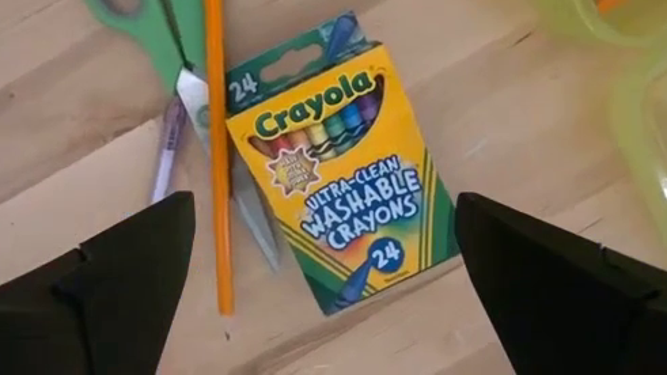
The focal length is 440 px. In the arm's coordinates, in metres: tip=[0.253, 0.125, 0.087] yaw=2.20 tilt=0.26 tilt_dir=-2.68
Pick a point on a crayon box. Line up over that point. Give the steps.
Crayon box: pixel (341, 180)
Going straight down, the gripper lands at: (305, 157)
Gap right in the picture ≈ 0.015 m
Gap up in the picture ≈ -0.010 m
Picture right, in the arm's axes = (cos(yaw), sin(yaw)) = (cos(2.20), sin(2.20)) = (-0.589, 0.808)
Picture up, in the arm's axes = (-sin(yaw), cos(yaw)) = (-0.808, -0.589)
Move = gap right × picture right + gap up × picture up = 0.015 × (-0.589, 0.808) + (-0.010) × (-0.808, -0.589) = (-0.001, 0.018) m
Target = tip + move = (0.253, 0.125) + (-0.001, 0.018) = (0.252, 0.143) m
Length of the move = √((-0.001)² + 0.018²) = 0.018 m
Lined up before the move (within 0.02 m)? 0.018 < 0.02, so yes
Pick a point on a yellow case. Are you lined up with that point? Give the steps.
Yellow case: pixel (620, 14)
Going straight down, the gripper lands at: (305, 157)
Gap right in the picture ≈ 0.151 m
Gap up in the picture ≈ 0.065 m
Picture right, in the arm's axes = (cos(yaw), sin(yaw)) = (cos(2.20), sin(2.20)) = (-0.589, 0.808)
Picture up, in the arm's axes = (-sin(yaw), cos(yaw)) = (-0.808, -0.589)
Move = gap right × picture right + gap up × picture up = 0.151 × (-0.589, 0.808) + 0.065 × (-0.808, -0.589) = (-0.141, 0.084) m
Target = tip + move = (0.253, 0.125) + (-0.141, 0.084) = (0.112, 0.209) m
Length of the move = √((-0.141)² + 0.084²) = 0.164 m
Lined up (within 0.02 m)? 0.164 ≥ 0.02, so no
